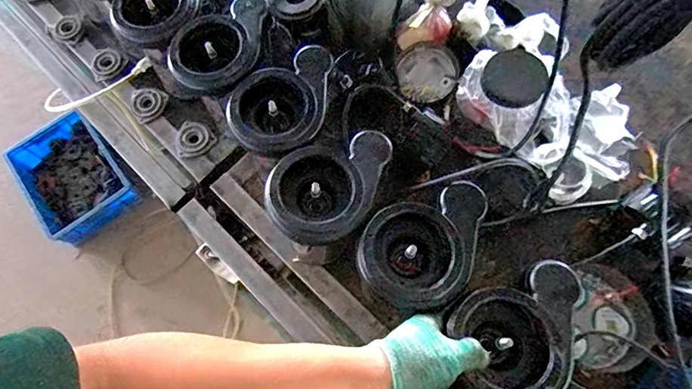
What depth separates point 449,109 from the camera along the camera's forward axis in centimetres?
73.5

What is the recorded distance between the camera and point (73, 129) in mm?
1437

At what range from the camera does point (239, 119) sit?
555 millimetres

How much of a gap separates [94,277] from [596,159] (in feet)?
4.904

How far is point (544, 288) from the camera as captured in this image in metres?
0.479

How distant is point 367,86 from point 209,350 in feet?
1.463

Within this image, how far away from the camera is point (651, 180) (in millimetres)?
633

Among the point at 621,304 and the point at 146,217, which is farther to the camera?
the point at 146,217

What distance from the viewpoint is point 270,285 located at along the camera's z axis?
2.180 ft

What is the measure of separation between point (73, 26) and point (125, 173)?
680 millimetres

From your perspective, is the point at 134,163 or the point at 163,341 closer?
the point at 163,341

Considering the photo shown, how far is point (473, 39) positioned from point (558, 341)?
48.2cm

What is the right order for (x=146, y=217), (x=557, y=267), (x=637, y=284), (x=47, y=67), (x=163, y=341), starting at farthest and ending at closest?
(x=146, y=217) → (x=47, y=67) → (x=637, y=284) → (x=557, y=267) → (x=163, y=341)

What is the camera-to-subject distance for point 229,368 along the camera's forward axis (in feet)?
1.224

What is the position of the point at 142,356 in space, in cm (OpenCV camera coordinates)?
(-16.8, 13.4, 35.2)

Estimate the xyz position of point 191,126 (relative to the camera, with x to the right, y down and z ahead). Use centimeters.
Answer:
(-26.5, -11.7, 71.7)

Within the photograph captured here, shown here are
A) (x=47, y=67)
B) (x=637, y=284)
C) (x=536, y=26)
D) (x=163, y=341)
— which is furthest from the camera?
(x=47, y=67)

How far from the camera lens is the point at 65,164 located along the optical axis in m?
1.464

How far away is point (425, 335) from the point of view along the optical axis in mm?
434

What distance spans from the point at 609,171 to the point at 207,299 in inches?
45.48

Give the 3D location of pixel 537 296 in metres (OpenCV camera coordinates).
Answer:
(0.199, 0.106, 0.476)

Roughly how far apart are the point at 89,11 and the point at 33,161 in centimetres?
95.2
